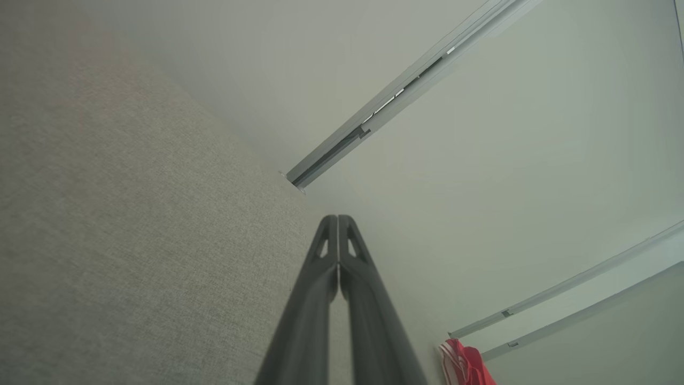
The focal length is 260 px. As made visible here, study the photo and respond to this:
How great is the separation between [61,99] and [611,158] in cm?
118.4

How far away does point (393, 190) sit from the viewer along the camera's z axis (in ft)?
2.67

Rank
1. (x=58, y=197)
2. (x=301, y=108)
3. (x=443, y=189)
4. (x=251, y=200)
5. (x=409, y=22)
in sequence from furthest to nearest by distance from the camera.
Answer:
(x=443, y=189)
(x=301, y=108)
(x=409, y=22)
(x=251, y=200)
(x=58, y=197)

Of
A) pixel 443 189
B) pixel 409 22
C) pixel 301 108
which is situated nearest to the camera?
pixel 409 22

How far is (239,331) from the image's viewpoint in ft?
0.67

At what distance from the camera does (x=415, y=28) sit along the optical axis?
1.910 feet

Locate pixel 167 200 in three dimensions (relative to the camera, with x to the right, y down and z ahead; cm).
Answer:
(-15.0, -0.2, 22.3)

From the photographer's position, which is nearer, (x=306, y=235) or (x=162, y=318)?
(x=162, y=318)

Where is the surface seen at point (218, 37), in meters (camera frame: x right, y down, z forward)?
(-0.281, -0.379, 0.584)

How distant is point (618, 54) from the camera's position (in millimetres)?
610

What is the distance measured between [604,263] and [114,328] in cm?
141.8

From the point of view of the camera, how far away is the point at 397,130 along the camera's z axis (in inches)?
28.30

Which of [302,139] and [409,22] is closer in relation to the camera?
[409,22]

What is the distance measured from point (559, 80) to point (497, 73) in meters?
0.17

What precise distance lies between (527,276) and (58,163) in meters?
1.28

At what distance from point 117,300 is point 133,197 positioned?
83 millimetres

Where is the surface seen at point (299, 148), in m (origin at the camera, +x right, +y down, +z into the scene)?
(-0.117, -0.152, 0.730)

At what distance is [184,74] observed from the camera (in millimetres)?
623

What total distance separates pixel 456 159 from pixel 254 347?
729 mm

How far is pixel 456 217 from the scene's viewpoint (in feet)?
2.83

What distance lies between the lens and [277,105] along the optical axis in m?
0.67

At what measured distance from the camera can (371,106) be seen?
676mm

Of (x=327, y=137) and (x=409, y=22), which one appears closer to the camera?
(x=409, y=22)
